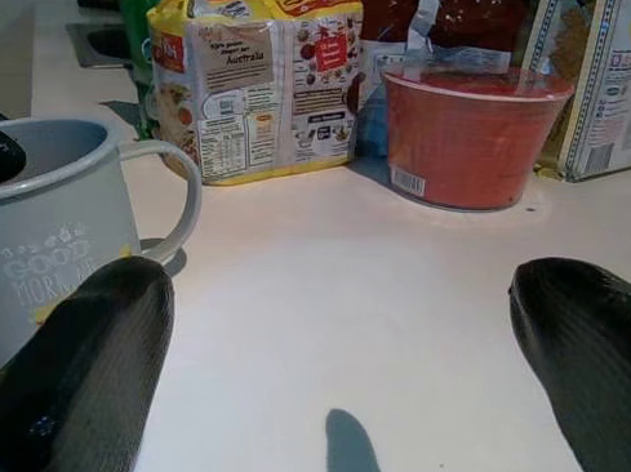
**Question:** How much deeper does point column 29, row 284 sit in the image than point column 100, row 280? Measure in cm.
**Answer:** 9.8 centimetres.

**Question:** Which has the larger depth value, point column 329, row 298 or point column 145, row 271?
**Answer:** Point column 329, row 298.

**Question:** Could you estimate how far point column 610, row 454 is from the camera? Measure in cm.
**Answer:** 7.5 centimetres.

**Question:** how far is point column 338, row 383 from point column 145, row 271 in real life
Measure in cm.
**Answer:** 13.1 centimetres.

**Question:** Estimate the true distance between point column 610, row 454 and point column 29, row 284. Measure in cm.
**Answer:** 18.1 centimetres.

